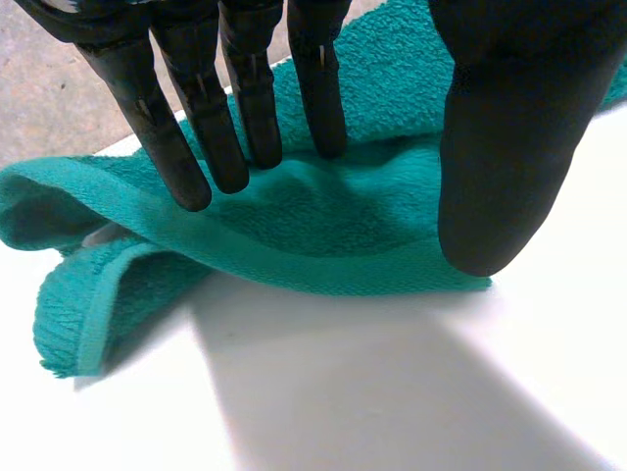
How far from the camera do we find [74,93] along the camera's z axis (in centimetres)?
55.7

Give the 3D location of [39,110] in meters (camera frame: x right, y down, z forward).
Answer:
(-0.394, -0.184, 0.546)

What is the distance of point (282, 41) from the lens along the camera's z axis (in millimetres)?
653

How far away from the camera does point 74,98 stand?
55.9 cm

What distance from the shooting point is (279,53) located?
26.00 inches

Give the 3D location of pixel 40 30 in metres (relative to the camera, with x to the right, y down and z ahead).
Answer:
(-0.370, -0.281, 0.516)

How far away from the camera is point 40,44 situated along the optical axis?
1.708 feet

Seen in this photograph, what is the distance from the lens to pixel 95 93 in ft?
1.86

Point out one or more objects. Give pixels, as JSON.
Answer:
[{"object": "towel", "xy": [323, 216]}]

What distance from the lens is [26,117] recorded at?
21.38 inches

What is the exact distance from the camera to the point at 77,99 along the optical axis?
561 mm
